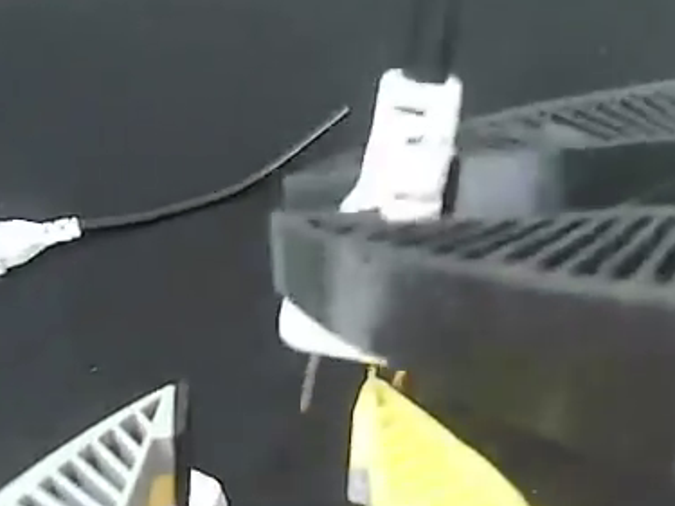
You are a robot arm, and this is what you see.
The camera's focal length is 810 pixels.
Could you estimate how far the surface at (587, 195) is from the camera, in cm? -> 14.4 cm
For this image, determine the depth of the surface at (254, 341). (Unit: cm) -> 33.0 cm
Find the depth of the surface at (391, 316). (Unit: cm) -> 10.6 cm
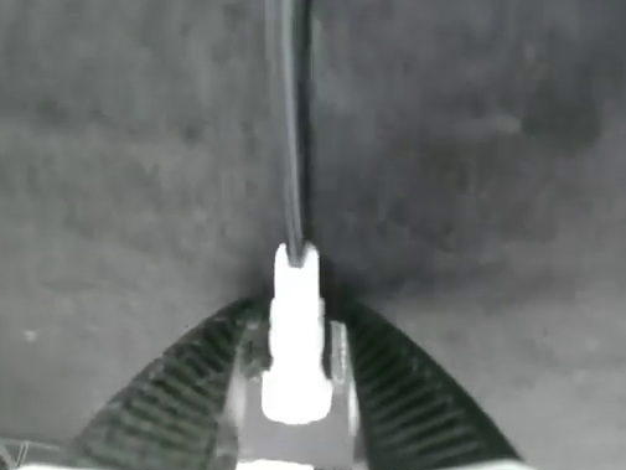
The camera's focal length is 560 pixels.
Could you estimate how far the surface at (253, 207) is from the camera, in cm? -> 10.0 cm
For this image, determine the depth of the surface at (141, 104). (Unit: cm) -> 8.2 cm
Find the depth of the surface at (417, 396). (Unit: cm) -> 9.7 cm
